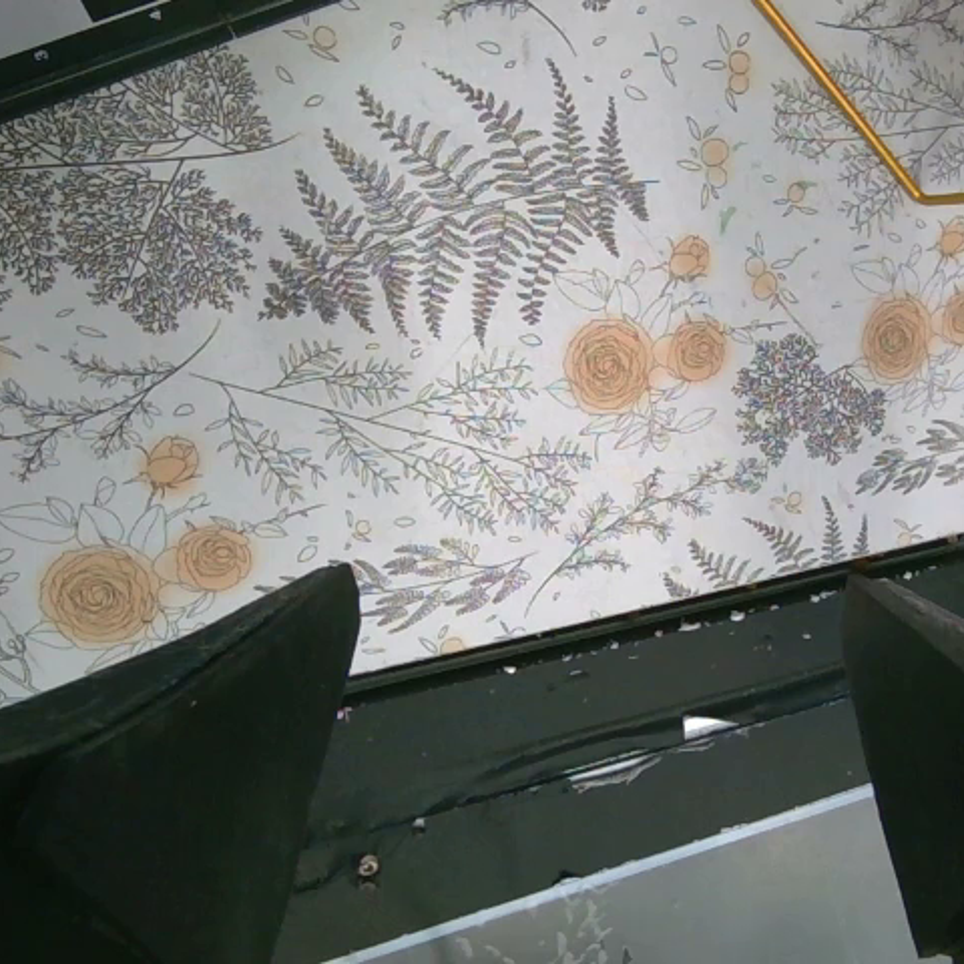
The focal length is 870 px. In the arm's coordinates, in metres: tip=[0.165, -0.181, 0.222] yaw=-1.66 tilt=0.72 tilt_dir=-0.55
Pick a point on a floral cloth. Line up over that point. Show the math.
Floral cloth: pixel (454, 296)
Spot straight below the gripper: (408, 419)
Error right in the image ~ 0.020 m
Error up in the image ~ 0.047 m
Image right, in the arm's axes = (cos(yaw), sin(yaw)) = (cos(-1.66), sin(-1.66)) = (-0.089, -0.996)
Image up, in the arm's axes = (-sin(yaw), cos(yaw)) = (0.996, -0.089)
Move = error right * image right + error up * image up = 0.020 * (-0.089, -0.996) + 0.047 * (0.996, -0.089) = (0.045, -0.024) m
Target = tip + move = (0.165, -0.181) + (0.045, -0.024) = (0.210, -0.205) m
Length of the move = sqrt(0.045**2 + (-0.024)**2) = 0.051 m
Lined up to begin with (within 0.02 m)? 0.051 >= 0.02, so no
